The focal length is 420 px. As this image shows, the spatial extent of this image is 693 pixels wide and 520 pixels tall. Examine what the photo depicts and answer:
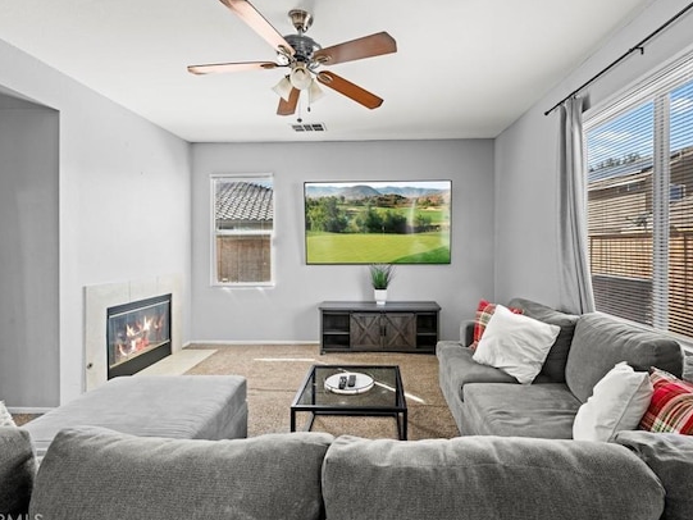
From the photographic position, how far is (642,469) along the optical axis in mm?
751

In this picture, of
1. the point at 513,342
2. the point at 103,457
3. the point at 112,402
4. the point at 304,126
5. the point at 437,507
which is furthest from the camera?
the point at 304,126

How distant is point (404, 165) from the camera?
17.2 ft

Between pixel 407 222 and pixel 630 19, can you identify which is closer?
pixel 630 19

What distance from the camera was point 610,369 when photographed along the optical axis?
202 cm

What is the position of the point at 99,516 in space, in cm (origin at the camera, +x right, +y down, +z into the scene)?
(-45, 47, 79)

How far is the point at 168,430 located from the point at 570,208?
2881 millimetres

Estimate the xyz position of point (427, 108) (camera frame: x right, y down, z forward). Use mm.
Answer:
(787, -1472, 4003)

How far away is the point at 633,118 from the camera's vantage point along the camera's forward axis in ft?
8.23

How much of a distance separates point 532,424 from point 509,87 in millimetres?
2739

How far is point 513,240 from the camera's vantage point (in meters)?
4.50

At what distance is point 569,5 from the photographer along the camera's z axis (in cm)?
223

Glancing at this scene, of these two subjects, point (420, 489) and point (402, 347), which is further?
point (402, 347)

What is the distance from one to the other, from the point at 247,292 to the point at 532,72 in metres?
4.01

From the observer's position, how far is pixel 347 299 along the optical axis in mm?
5358

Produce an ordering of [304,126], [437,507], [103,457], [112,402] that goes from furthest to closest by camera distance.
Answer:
[304,126]
[112,402]
[103,457]
[437,507]

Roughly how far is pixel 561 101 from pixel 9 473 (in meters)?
3.61

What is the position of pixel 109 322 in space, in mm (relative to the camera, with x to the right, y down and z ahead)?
(-2104, 553, 3819)

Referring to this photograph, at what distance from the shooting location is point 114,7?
7.65 feet

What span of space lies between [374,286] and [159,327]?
8.20 ft

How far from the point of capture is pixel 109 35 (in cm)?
265

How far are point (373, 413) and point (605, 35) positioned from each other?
2698mm

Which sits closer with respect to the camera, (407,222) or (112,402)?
(112,402)
